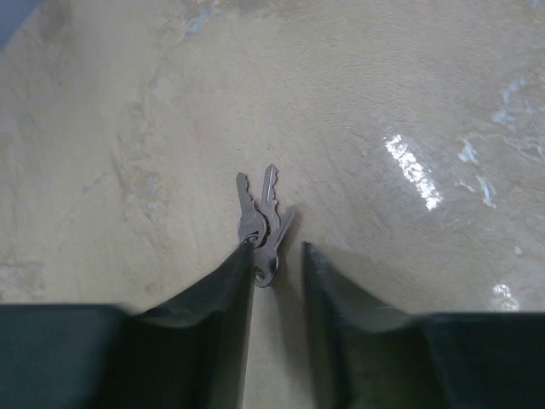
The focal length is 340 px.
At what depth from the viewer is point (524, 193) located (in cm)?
12.1

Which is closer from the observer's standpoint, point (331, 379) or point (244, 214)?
point (331, 379)

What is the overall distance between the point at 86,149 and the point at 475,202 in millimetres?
240

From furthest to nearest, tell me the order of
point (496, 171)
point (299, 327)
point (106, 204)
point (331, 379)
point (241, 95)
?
point (106, 204)
point (241, 95)
point (299, 327)
point (496, 171)
point (331, 379)

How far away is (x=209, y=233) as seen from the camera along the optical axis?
0.18 m

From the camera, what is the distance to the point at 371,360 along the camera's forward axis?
48 mm

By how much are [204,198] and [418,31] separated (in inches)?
5.13

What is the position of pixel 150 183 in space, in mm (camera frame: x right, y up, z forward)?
(-78, 16, 203)

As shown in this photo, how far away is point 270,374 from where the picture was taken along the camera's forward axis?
0.15 m

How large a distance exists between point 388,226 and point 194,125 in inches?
4.82

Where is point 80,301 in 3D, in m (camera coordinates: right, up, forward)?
(-0.132, -0.061, 0.220)

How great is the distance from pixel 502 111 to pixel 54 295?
0.28m

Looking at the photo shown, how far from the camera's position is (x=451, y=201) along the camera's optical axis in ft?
0.43

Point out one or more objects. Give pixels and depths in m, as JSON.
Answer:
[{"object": "keys", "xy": [261, 225], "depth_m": 0.162}]

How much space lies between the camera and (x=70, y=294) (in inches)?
8.70

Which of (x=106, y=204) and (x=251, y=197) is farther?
(x=106, y=204)

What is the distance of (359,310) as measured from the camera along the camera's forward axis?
7.4cm

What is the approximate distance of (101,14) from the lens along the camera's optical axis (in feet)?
0.82
